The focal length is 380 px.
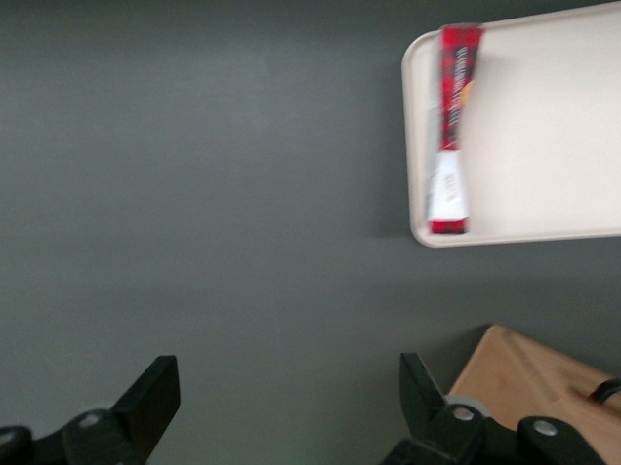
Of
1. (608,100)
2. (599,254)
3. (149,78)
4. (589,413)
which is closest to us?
(589,413)

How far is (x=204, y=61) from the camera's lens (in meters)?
0.509

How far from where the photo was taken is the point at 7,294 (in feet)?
2.134

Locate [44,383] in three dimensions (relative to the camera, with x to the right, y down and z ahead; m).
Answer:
(-0.481, 0.274, 0.683)

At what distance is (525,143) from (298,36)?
0.316m

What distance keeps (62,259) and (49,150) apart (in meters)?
0.174

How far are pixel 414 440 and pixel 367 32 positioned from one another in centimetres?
48.6

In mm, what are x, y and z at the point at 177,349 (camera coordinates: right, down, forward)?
(-219, 193, 620)

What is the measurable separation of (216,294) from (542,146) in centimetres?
49.3

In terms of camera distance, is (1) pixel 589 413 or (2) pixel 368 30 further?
(2) pixel 368 30

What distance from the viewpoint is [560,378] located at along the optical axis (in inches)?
16.34

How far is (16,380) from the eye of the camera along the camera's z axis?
691 mm

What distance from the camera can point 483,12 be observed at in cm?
44.4

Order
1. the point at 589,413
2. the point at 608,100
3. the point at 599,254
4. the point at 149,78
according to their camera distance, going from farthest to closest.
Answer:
the point at 149,78
the point at 599,254
the point at 608,100
the point at 589,413

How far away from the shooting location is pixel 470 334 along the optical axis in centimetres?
53.3

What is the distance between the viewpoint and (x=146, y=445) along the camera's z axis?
0.395 ft

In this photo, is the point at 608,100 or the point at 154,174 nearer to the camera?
the point at 608,100

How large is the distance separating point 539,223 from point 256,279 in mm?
395

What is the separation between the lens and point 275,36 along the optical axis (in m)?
0.488

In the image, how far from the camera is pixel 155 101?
1.746 ft

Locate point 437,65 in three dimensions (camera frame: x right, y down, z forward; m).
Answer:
(0.131, -0.171, 0.388)

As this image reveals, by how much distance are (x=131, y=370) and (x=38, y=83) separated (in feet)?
1.549
